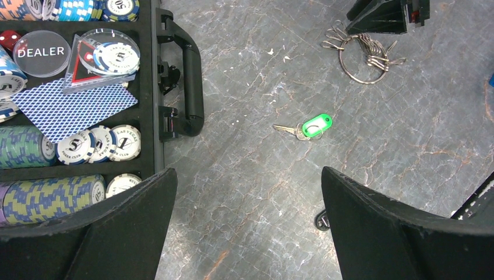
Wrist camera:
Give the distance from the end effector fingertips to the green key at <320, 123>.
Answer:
I'd put it at 232 mm.
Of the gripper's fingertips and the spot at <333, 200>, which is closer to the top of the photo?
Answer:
The gripper's fingertips are closer to the top edge than the spot at <333, 200>.
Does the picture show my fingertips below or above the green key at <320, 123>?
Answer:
In the picture, the fingertips are below the green key at <320, 123>.
